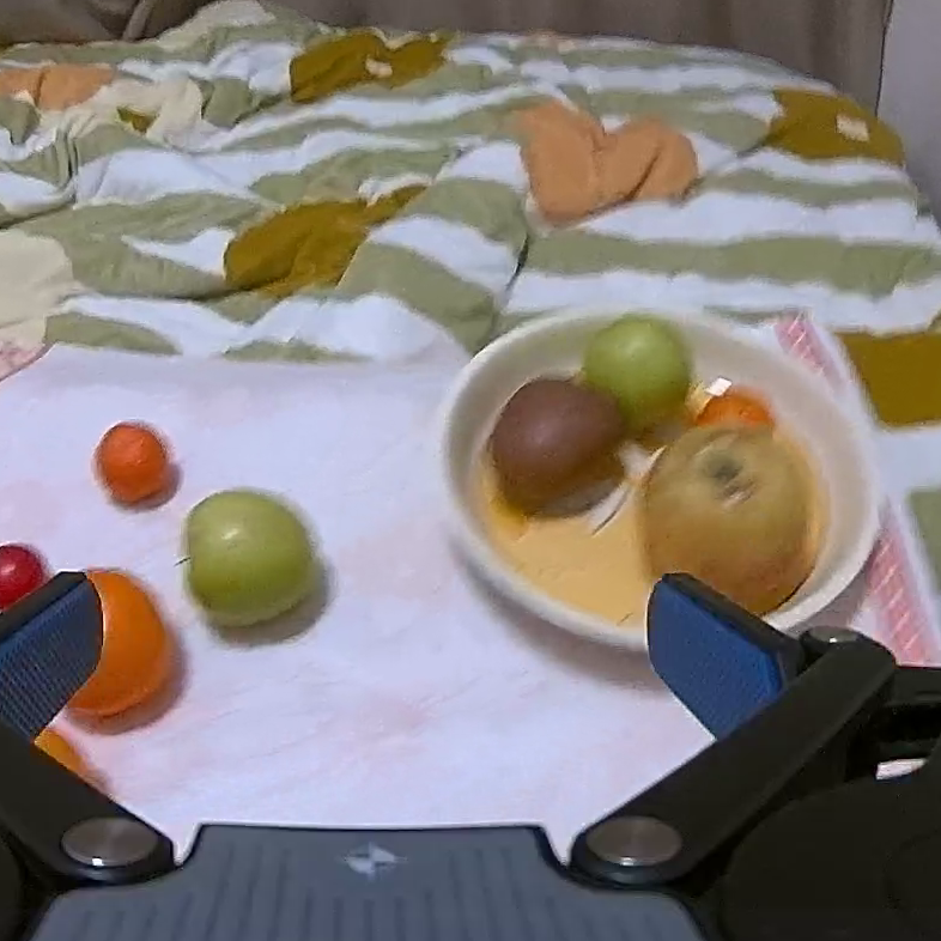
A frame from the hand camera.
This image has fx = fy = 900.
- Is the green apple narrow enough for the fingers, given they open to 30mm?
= no
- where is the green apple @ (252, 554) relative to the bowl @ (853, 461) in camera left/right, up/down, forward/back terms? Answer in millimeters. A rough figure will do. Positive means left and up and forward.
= [+265, -29, -28]
